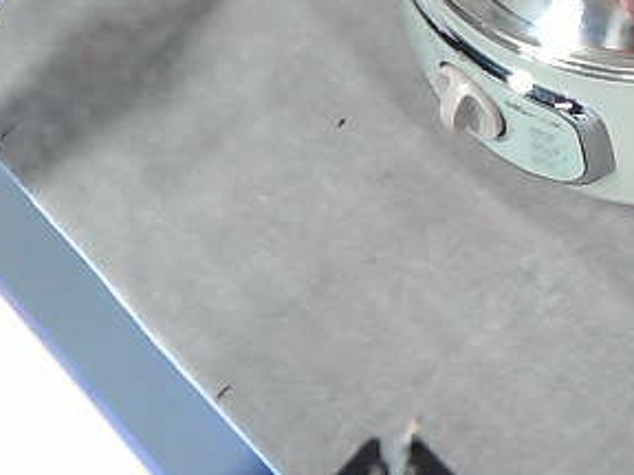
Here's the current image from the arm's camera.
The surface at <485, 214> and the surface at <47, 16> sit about 12.4 in from each other.
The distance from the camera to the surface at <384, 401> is 18.8 in.
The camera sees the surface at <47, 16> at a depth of 25.1 in.
